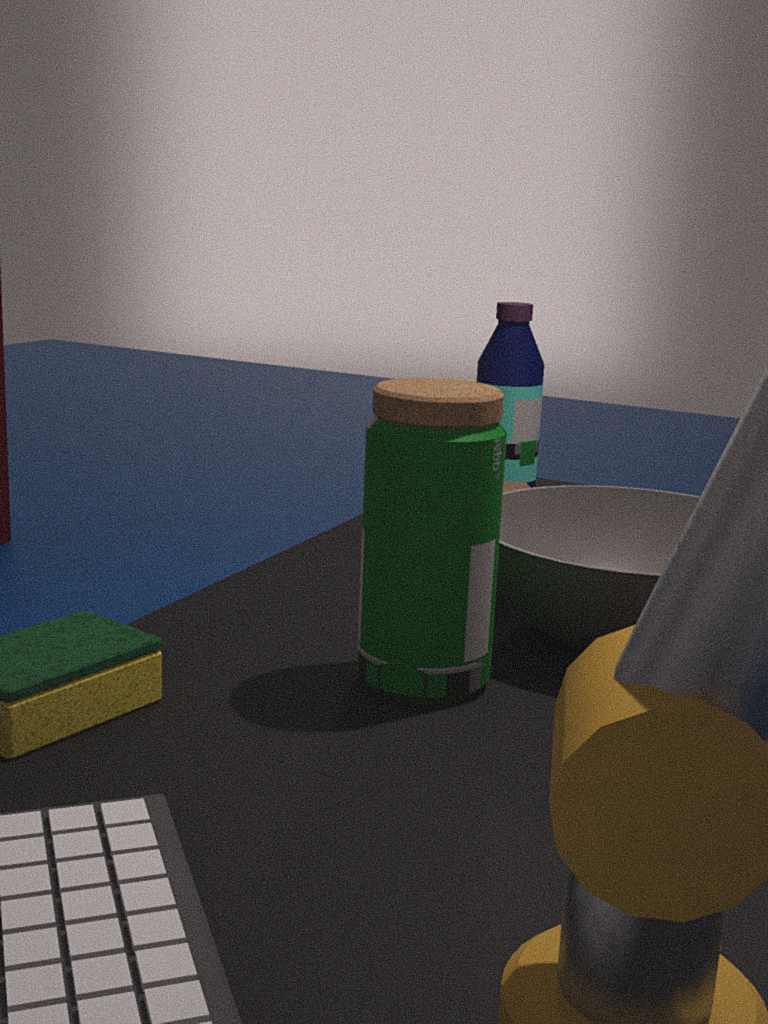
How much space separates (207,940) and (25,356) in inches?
237.74

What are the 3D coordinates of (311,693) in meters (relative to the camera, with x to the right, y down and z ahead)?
(-0.036, 0.091, 0.606)

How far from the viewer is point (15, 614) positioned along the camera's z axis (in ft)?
8.199

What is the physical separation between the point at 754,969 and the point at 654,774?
0.518ft

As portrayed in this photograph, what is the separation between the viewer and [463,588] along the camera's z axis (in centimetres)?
58.2

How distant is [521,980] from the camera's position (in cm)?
33.5

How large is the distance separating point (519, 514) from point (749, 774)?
482 millimetres

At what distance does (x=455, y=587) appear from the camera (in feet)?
1.902

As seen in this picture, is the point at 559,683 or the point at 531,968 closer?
the point at 531,968

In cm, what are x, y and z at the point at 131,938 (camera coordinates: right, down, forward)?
(-7.9, 13.3, 37.8)

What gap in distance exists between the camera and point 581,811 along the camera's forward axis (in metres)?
0.291

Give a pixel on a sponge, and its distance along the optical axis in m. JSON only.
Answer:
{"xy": [72, 678], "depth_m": 0.539}

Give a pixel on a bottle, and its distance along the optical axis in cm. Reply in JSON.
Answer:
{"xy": [519, 386], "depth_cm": 98.3}

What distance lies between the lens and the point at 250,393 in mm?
5289

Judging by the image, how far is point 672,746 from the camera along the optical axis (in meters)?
0.283

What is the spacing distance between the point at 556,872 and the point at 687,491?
3500 mm

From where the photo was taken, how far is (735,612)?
28.3 cm

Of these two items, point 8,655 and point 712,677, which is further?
point 8,655

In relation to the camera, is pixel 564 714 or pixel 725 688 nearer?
pixel 725 688
